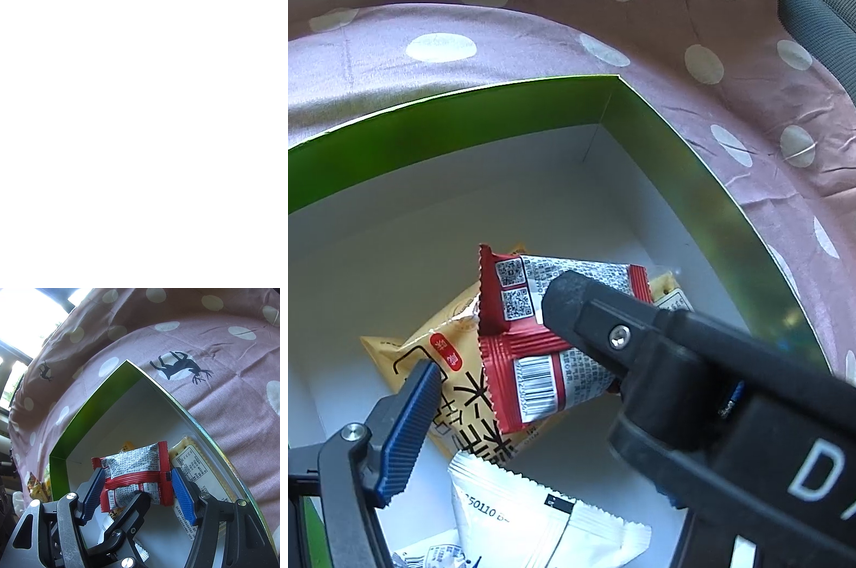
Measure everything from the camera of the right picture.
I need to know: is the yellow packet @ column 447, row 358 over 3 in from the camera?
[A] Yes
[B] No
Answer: A
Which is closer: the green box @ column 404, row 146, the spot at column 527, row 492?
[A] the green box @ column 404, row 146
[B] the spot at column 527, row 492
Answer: B
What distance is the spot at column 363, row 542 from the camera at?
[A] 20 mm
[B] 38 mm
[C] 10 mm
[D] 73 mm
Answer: B
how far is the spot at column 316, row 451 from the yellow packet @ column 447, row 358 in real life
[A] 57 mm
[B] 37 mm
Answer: A
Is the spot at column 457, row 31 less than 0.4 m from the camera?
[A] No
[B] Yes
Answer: B
